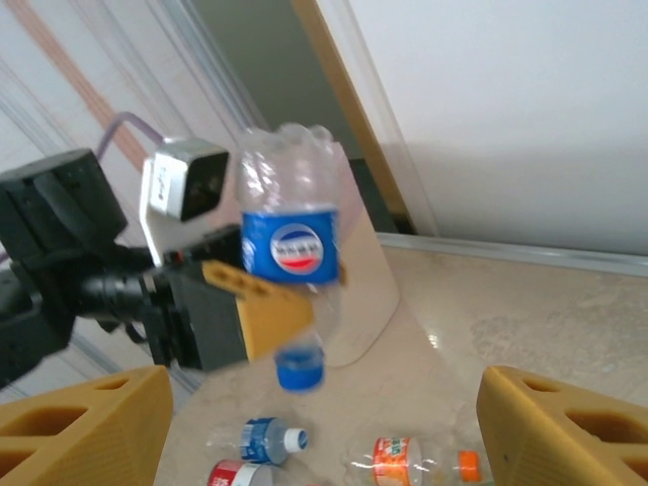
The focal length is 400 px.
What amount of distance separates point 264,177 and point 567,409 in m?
0.18

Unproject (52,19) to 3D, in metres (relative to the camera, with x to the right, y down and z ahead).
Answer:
(-0.439, -0.360, 0.645)

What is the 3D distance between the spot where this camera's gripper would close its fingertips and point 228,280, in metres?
0.13

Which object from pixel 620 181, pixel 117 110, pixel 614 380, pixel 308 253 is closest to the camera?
pixel 308 253

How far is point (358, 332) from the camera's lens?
0.64 metres

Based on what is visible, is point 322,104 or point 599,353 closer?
point 599,353

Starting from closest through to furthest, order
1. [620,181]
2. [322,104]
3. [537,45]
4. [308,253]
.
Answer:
[308,253] → [537,45] → [620,181] → [322,104]

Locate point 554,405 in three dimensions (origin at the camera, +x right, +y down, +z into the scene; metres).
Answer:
(0.042, 0.030, 0.071)

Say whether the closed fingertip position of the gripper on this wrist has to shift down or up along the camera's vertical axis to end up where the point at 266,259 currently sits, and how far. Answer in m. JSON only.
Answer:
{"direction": "up", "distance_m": 0.023}

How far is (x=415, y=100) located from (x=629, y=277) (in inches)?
16.74

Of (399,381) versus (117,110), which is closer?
(399,381)

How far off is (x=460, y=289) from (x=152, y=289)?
0.57 metres

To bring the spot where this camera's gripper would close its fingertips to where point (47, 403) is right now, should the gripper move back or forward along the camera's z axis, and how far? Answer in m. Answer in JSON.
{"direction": "back", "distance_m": 0.021}

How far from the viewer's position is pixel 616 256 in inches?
23.29

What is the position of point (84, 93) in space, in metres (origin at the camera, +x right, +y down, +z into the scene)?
(-0.410, -0.254, 0.684)

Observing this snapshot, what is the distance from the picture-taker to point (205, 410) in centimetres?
74.2

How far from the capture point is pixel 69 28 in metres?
0.66

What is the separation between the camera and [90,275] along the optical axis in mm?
277

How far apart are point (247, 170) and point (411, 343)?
506 mm

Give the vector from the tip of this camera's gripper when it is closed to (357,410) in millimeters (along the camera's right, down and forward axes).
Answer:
(53, 220, 499)

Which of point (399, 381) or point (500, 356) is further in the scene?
point (399, 381)

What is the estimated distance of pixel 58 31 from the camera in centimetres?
65.1

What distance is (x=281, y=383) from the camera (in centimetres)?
24.9

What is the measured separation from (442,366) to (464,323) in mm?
82

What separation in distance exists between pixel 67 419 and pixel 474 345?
595 mm

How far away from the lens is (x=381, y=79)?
0.72m

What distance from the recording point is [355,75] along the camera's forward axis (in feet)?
2.43
